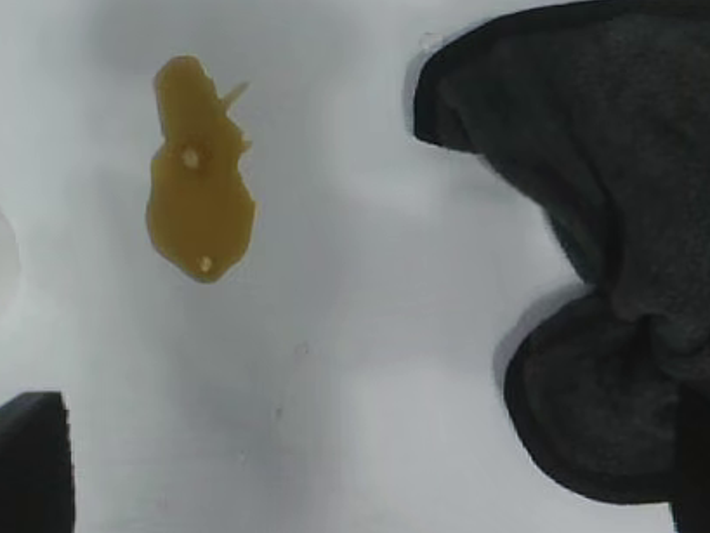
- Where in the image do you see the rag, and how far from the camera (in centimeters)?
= (696,210), 25 cm
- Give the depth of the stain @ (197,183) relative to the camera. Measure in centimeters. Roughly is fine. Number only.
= 31
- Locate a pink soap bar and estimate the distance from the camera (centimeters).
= Not in view
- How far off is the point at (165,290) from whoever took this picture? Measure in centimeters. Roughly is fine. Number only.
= 32
